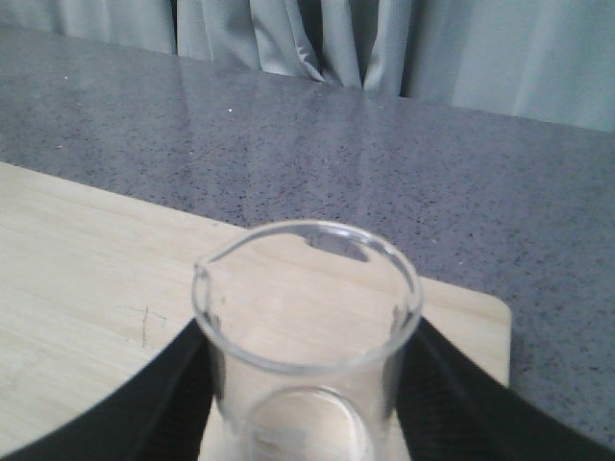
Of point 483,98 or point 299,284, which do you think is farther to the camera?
point 483,98

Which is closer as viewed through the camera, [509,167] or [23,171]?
[23,171]

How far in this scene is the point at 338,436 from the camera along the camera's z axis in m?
0.115

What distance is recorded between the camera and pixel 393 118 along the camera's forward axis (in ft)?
1.413

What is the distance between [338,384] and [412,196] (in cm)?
22.2

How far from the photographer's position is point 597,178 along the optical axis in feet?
1.119

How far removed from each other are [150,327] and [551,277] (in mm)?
190

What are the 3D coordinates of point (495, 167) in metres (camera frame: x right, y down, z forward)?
(0.136, -0.039, 0.349)

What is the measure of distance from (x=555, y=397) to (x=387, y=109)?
12.82 inches

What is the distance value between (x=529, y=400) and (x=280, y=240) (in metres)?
0.120

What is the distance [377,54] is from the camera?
18.86 inches

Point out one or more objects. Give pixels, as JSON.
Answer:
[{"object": "glass beaker", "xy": [307, 336]}]

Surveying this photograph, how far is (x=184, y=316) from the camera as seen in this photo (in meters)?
0.175

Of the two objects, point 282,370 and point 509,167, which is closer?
point 282,370

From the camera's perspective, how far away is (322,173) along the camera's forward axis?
0.325 metres

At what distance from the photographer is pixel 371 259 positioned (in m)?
0.120

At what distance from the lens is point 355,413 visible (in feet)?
0.363

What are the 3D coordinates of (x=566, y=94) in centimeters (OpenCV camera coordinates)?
(23.1, -11.4, 43.0)
